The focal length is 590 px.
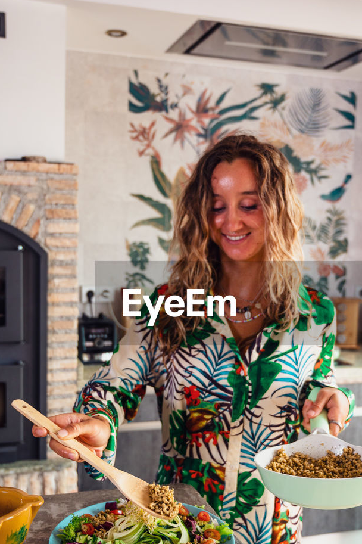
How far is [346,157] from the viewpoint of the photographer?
3464 millimetres

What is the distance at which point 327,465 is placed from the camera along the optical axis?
1016 millimetres

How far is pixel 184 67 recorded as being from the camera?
124 inches

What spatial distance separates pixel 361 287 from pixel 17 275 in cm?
209

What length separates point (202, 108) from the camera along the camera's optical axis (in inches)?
126

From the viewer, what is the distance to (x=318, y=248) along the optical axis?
11.3 feet

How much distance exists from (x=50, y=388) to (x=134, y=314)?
2.27 feet

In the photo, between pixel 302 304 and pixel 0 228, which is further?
pixel 0 228

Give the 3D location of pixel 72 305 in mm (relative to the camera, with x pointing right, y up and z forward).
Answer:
(-448, -140, 2426)

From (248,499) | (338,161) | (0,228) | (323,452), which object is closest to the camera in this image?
(323,452)

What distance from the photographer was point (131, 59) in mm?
3044

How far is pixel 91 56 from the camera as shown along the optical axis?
9.80 ft

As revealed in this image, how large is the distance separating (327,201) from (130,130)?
47.8 inches

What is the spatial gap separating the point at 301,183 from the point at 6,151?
1.70m

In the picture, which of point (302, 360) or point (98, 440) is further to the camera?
point (302, 360)

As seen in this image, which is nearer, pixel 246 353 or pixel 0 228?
pixel 246 353

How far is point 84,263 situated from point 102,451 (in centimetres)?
195

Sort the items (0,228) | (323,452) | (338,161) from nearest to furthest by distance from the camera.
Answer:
(323,452)
(0,228)
(338,161)

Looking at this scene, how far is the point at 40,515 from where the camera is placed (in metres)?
1.07

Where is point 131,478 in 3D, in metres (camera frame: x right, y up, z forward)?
(-0.08, -0.35, 0.97)

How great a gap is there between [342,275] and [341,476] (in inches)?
103

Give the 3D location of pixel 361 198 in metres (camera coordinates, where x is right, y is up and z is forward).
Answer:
(1.06, 0.43, 3.51)

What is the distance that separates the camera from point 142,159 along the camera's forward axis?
10.2ft
